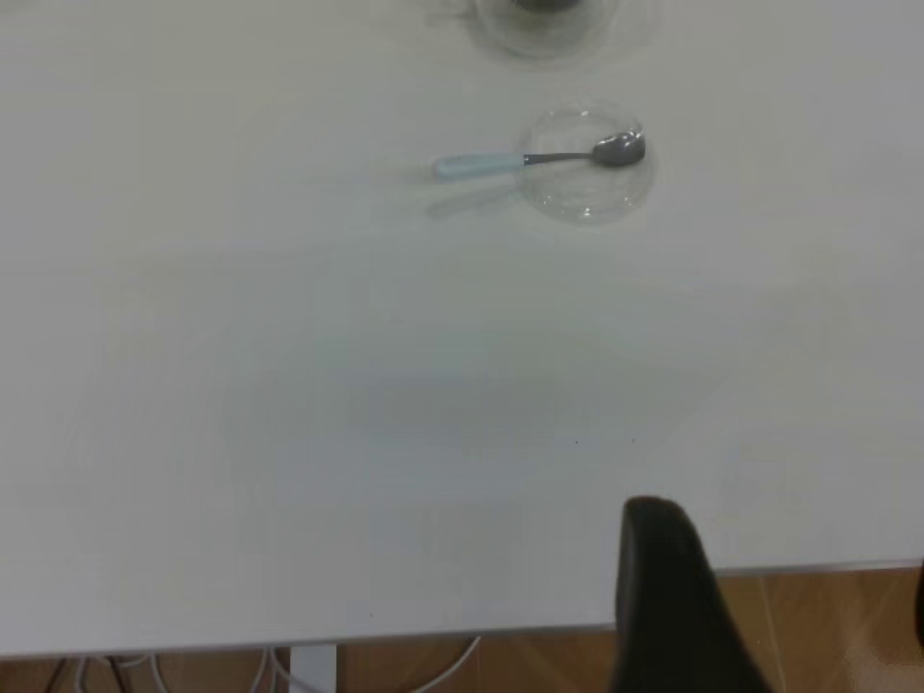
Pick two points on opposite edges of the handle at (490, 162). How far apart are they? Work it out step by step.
True size ≈ 5.8 cm
Edge pixels: (433, 170), (523, 158)
Size in the image = sqrt((523 - 433)^2 + (170 - 158)^2) = 91 px
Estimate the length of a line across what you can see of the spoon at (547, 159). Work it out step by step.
True size ≈ 13.2 cm
Edge pixels: (437, 176), (644, 145)
Size in the image = sqrt((644 - 437)^2 + (176 - 145)^2) = 209 px
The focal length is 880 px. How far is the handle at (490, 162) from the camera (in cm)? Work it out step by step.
Distance = focal length * true size / size in the image = 880 * 5.8 / 91 = 56.1 cm
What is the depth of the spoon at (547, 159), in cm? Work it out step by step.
Distance = focal length * true size / size in the image = 880 * 13.2 / 209 = 55.6 cm
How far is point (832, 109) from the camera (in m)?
0.579
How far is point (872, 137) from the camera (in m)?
0.569
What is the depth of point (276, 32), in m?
0.609
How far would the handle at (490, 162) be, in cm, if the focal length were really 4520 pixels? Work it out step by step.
Distance = focal length * true size / size in the image = 4520 * 5.8 / 91 = 288.1 cm
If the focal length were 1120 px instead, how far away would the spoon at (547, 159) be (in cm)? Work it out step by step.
Distance = focal length * true size / size in the image = 1120 * 13.2 / 209 = 70.7 cm
